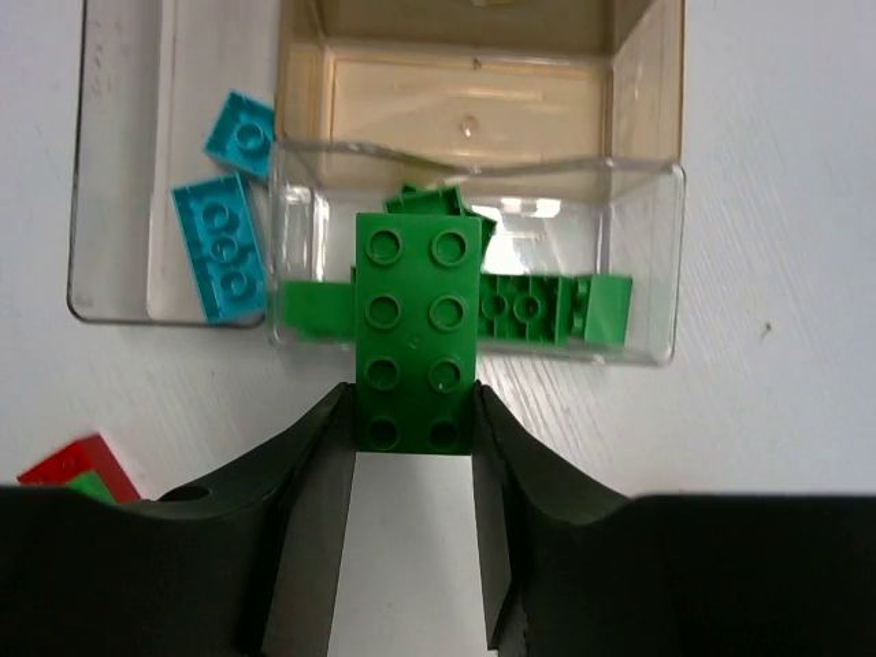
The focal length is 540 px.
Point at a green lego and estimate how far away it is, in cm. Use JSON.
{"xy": [418, 263], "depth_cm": 13.3}
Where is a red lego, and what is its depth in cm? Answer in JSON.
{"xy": [86, 455], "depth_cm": 24.4}
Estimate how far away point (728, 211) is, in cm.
28.2
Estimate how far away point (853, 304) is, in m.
0.285
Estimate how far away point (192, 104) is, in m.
0.267
